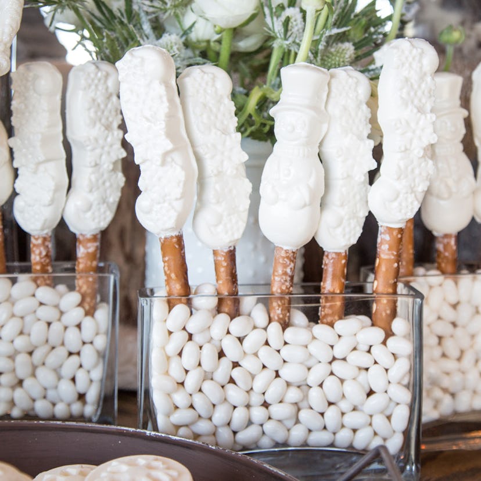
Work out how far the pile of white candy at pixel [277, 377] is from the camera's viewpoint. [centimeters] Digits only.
50.3
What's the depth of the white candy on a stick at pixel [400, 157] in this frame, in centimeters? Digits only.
49.3
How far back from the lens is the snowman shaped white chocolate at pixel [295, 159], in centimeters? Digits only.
48.6
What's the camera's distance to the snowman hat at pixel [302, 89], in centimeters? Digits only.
48.0
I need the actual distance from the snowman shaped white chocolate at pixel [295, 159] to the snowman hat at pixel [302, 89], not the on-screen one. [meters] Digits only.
0.036
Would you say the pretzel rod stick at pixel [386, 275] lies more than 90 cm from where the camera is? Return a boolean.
false
